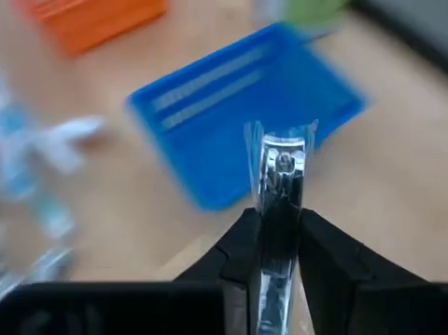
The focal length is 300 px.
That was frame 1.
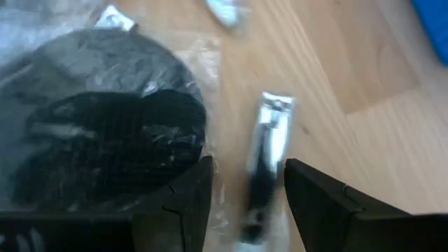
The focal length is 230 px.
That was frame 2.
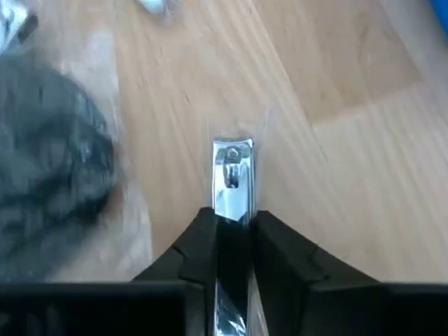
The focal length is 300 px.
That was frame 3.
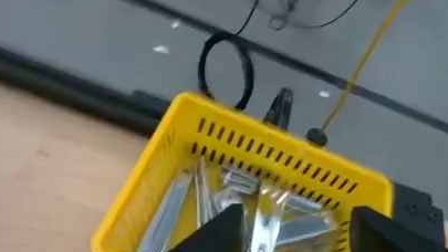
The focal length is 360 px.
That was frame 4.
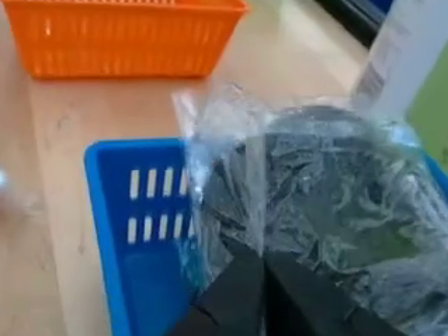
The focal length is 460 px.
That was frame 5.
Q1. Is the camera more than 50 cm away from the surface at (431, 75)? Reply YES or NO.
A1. NO

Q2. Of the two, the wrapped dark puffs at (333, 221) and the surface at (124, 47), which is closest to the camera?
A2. The wrapped dark puffs at (333, 221) are nearer.

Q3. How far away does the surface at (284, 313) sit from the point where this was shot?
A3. I'd estimate 8.2 cm.

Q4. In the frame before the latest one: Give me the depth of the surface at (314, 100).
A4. It's about 143.4 cm away.

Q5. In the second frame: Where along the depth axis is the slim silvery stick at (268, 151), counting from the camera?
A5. It's about 10.6 cm away.

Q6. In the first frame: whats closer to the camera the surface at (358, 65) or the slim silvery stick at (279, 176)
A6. The slim silvery stick at (279, 176) sits closer.

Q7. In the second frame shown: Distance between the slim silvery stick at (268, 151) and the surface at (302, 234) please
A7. Looks like 3.7 cm.

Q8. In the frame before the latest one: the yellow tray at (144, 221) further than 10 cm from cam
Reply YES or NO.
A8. YES

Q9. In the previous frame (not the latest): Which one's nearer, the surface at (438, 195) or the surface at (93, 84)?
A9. The surface at (93, 84), I think.

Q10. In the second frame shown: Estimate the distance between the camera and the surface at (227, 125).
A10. Estimated at 10.9 cm.

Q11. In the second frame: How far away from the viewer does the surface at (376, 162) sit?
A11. It's about 10.9 cm away.

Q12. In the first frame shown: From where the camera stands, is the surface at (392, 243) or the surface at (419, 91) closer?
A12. That would be the surface at (392, 243).

